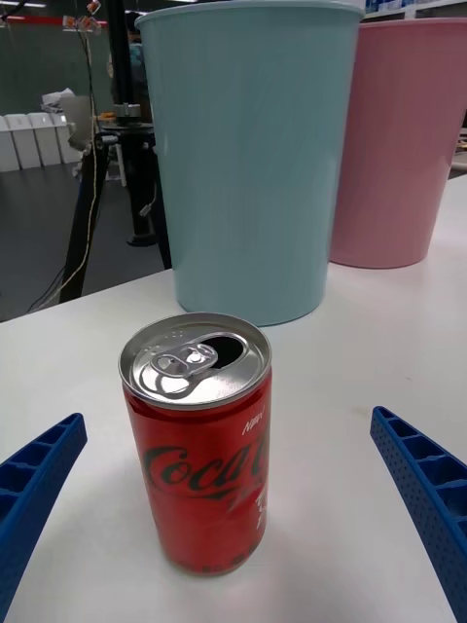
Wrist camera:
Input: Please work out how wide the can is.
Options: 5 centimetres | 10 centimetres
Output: 5 centimetres
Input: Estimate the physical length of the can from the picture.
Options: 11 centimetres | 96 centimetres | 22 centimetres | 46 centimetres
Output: 11 centimetres
